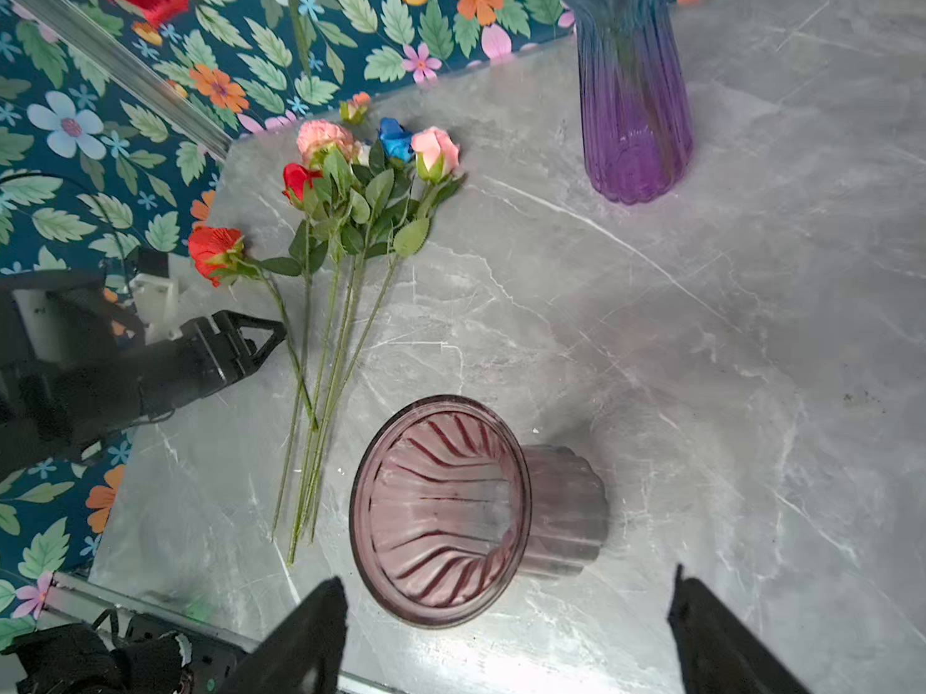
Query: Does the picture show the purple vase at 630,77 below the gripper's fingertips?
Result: no
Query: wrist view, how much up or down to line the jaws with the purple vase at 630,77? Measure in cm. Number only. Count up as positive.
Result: 12.4
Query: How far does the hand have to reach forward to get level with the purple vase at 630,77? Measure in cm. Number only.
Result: 32.2
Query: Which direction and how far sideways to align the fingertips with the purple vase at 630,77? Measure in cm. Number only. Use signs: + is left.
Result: -10.0
